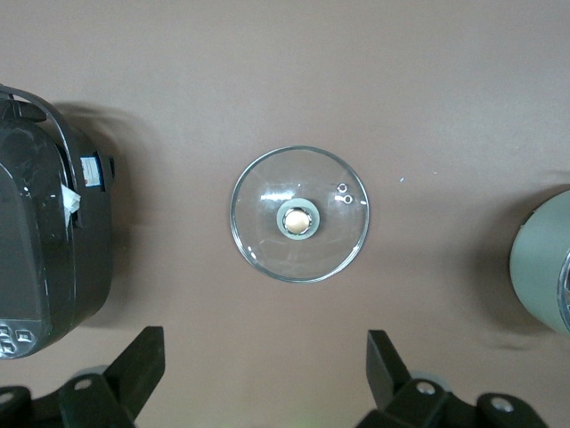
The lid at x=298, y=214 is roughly 24.0 centimeters across.
